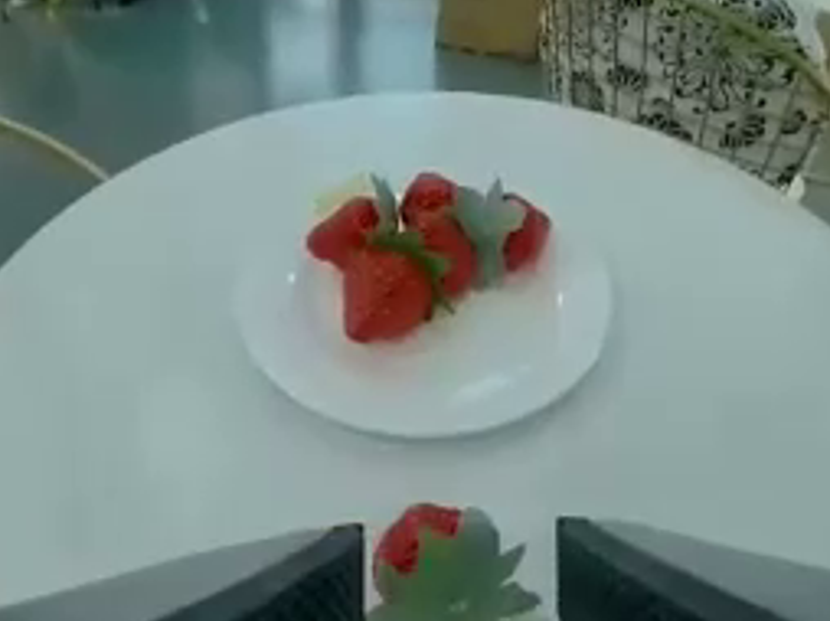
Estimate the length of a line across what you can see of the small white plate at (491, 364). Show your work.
Actual size ~ 14.1 cm
Edge pixels: (245, 346), (610, 319)
Apparent size = sqrt((610 - 245)**2 + (346 - 319)**2) = 366 px
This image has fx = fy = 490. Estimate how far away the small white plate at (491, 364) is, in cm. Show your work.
Depth = focal length * actual size / apparent size = 490 * 14.1 / 366 = 18.9 cm
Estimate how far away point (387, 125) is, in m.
0.31
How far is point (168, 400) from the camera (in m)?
0.16
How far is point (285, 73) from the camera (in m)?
2.08
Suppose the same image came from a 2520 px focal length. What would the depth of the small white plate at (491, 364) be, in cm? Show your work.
Depth = focal length * actual size / apparent size = 2520 * 14.1 / 366 = 97.1 cm
